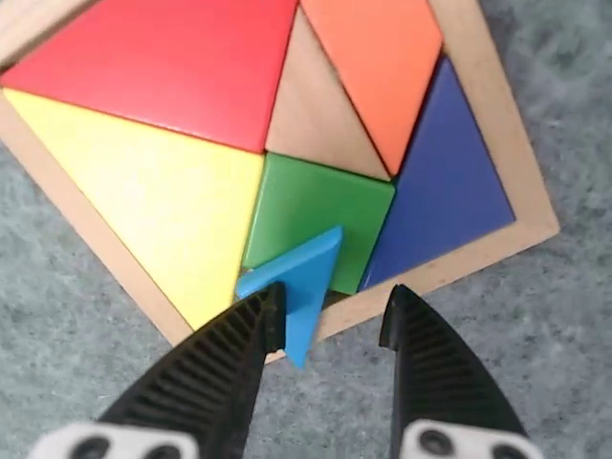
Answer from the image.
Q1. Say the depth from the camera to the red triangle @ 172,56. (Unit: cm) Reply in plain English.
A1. The red triangle @ 172,56 has a depth from the camera of 10.5 cm.

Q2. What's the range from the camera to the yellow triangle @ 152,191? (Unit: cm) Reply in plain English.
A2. In camera coordinates, the yellow triangle @ 152,191 has a depth of 12.1 cm.

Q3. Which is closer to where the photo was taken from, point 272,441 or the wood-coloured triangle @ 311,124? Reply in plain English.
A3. Of the wood-coloured triangle @ 311,124 and point 272,441, the one nearer the lens is the wood-coloured triangle @ 311,124.

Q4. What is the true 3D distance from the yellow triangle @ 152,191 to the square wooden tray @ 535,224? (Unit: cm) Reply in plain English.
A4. The estimated distance from the square wooden tray @ 535,224 to the yellow triangle @ 152,191 is 10.8 cm.

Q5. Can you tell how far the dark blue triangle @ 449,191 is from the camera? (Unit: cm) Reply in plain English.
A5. Along the camera's viewing axis, the dark blue triangle @ 449,191 is 11.7 cm out.

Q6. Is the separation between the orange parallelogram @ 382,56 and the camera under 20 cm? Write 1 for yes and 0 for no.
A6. 1

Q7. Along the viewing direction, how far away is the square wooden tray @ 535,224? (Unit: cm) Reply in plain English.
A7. Looking through the camera, the square wooden tray @ 535,224 is about 12.1 cm away.

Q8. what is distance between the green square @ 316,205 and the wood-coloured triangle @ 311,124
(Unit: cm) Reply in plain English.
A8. The real-world distance between the green square @ 316,205 and the wood-coloured triangle @ 311,124 is approximately 2.2 cm.

